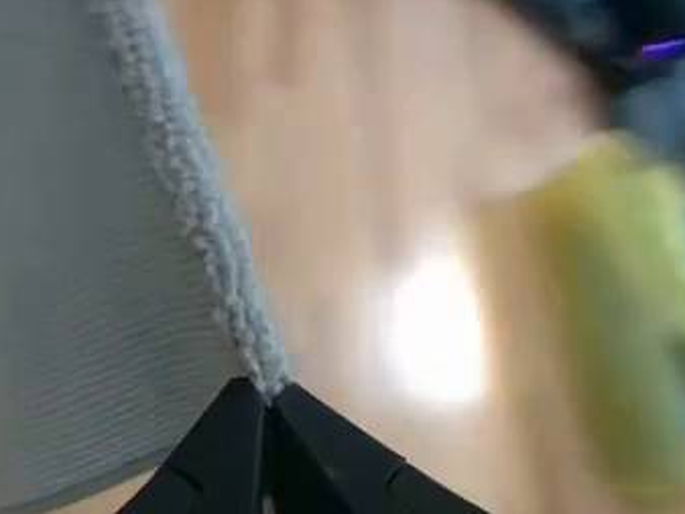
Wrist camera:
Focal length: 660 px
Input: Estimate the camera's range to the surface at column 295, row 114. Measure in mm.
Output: Somewhere near 388 mm.
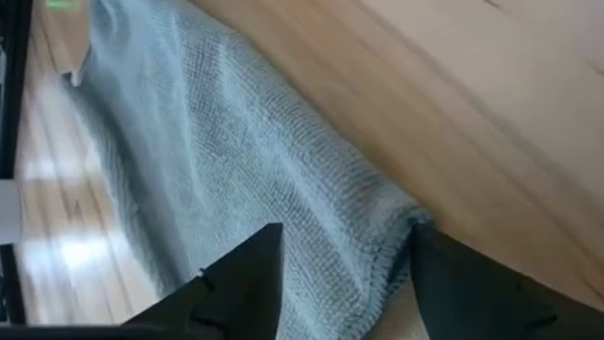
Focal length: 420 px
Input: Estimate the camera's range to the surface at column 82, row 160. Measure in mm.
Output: Somewhere near 357 mm.
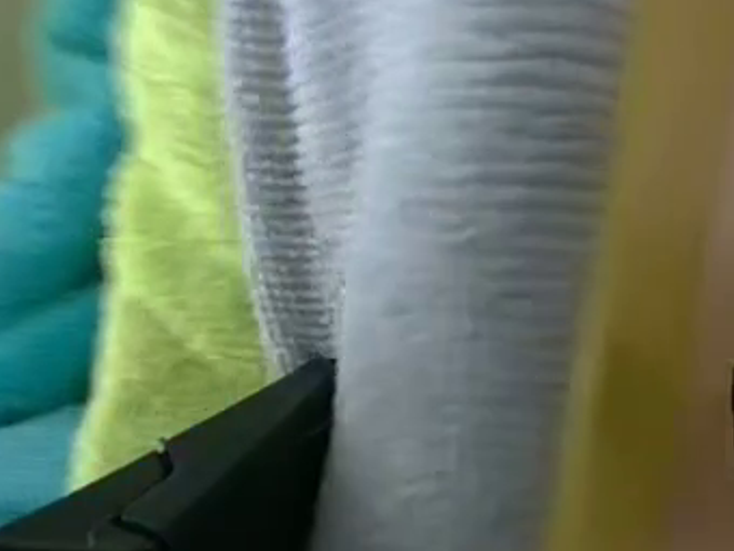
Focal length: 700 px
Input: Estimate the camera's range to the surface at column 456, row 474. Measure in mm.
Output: Somewhere near 78 mm.
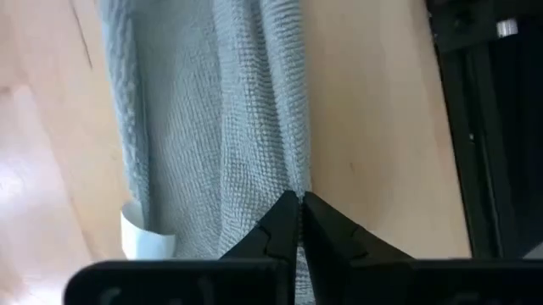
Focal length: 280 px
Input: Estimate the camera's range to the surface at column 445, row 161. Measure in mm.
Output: Somewhere near 131 mm.
